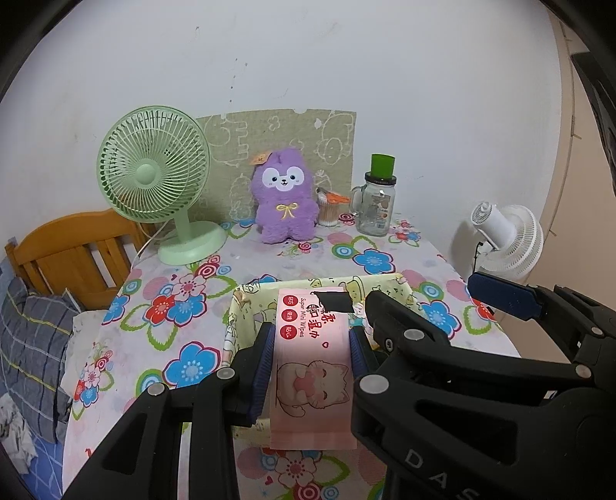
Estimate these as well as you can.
Q: distance camera the pale yellow fabric basket at pixel 246,303
(Unit: cm) Answer in a sentence.
A: Seen from the camera, the pale yellow fabric basket at pixel 246,303 lies at a depth of 25.1 cm.
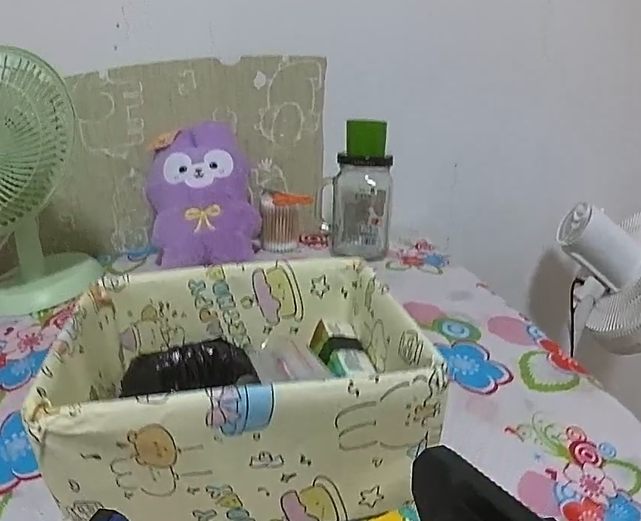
Q: distance camera the open storage box at pixel 243,449
(Unit: cm) Answer in a sentence.
A: Seen from the camera, the open storage box at pixel 243,449 lies at a depth of 18.7 cm.
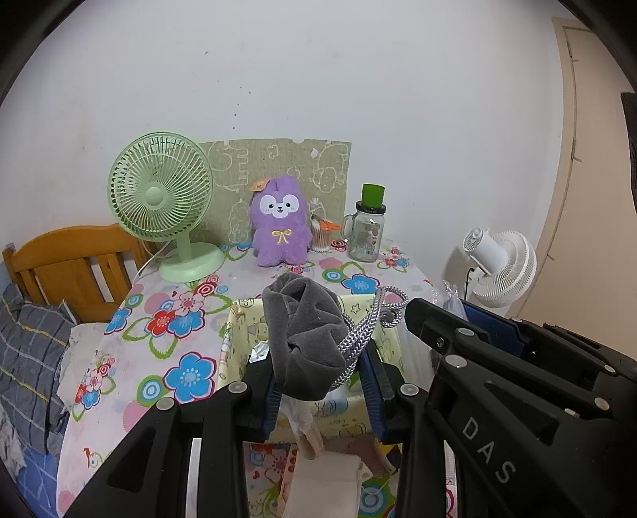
Q: distance camera the drawstring pouch at pixel 304,339
(Unit: cm) Answer in a sentence.
A: Seen from the camera, the drawstring pouch at pixel 304,339 lies at a depth of 8.7 cm.
